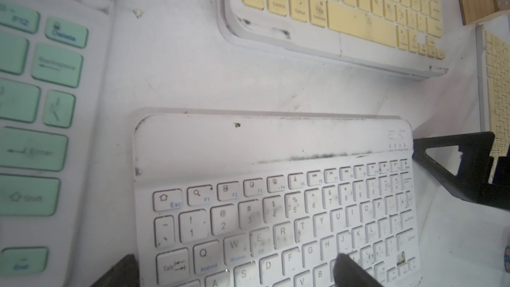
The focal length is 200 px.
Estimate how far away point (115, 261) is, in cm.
9.3
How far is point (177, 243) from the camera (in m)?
0.101
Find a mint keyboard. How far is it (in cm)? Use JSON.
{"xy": [28, 64], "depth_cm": 8.1}
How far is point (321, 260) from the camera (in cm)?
14.0
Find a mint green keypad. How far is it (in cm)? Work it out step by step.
Location: (12, 97)
Edges: (9, 119), (16, 81)
Span in pixels = √((16 − 9)² + (119 − 81)²) = 39 px
Actual span ≈ 1.4 cm
Distance = focal length × actual span / span in pixels = 200 × 1.4 / 39 = 7.2 cm
